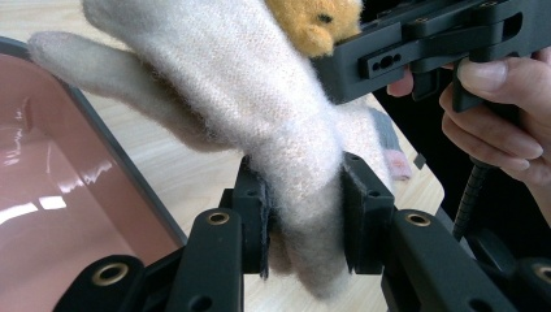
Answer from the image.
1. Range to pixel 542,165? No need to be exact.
167 millimetres
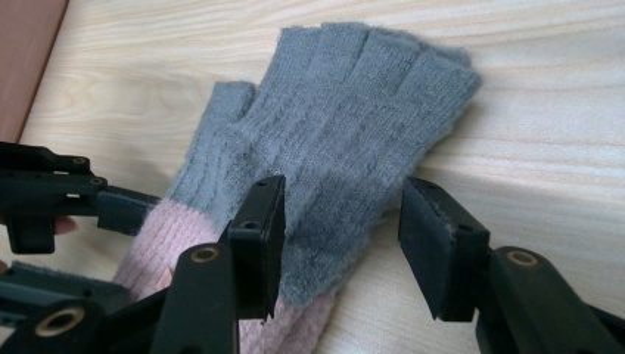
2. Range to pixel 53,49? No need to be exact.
341 millimetres
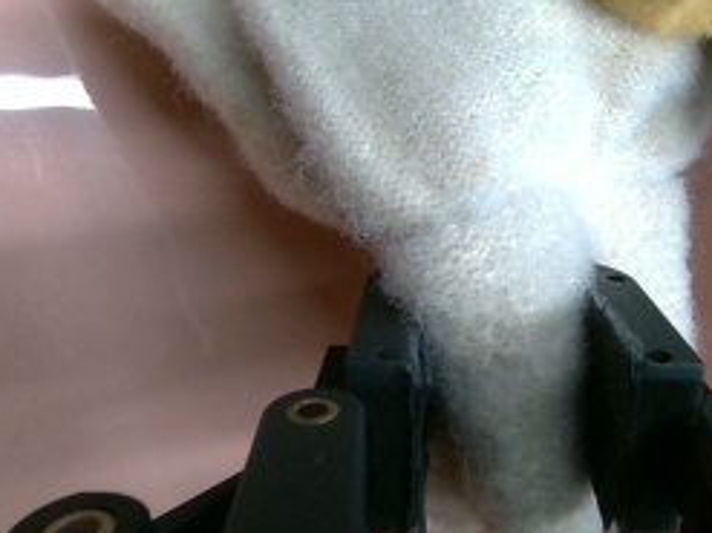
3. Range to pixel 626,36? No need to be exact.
86 millimetres
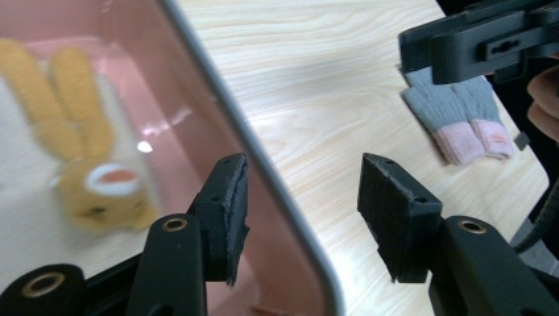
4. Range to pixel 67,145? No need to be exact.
152 millimetres
